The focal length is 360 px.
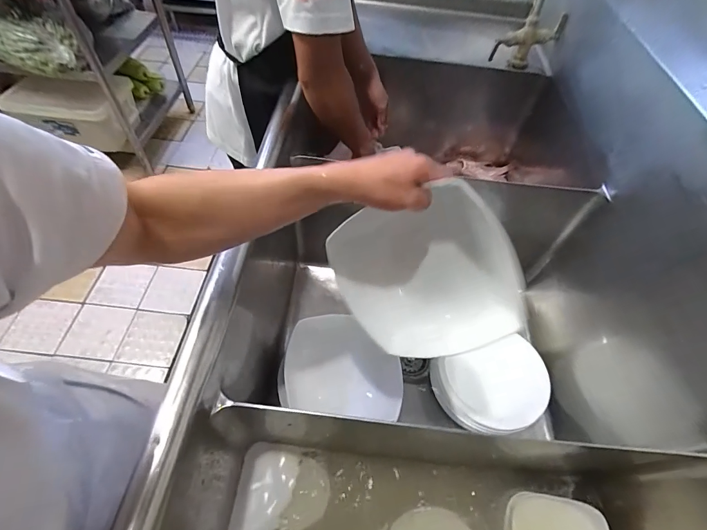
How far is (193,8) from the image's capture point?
228.5 cm

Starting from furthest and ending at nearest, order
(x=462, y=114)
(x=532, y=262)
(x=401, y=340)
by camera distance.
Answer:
(x=462, y=114) → (x=532, y=262) → (x=401, y=340)

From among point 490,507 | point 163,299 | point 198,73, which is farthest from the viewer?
point 198,73

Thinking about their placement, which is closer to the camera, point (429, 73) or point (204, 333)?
point (204, 333)

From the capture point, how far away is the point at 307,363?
719mm

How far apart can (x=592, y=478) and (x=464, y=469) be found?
0.20 meters

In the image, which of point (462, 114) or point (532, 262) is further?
point (462, 114)

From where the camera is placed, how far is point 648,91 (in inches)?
25.32

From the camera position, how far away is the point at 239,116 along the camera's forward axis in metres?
0.80

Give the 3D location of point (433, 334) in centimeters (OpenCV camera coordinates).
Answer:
(10.9, 9.4, 48.5)

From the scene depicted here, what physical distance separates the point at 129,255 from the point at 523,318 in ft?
1.42

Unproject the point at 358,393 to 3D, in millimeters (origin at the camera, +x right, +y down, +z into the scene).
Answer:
(11, 250, 695)

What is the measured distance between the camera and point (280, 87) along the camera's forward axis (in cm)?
70.0

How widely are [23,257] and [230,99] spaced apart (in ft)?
2.21

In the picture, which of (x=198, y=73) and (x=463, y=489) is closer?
(x=463, y=489)

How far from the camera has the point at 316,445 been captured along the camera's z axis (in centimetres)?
62.3

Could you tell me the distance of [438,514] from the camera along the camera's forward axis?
1.875 ft

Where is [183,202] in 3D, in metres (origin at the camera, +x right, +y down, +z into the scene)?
(-0.155, -0.057, 0.326)

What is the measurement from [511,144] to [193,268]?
1234 mm

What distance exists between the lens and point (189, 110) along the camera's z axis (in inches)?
78.97

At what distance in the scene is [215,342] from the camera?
1.376 feet

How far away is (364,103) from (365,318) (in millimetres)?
644

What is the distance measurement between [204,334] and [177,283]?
3.652 feet
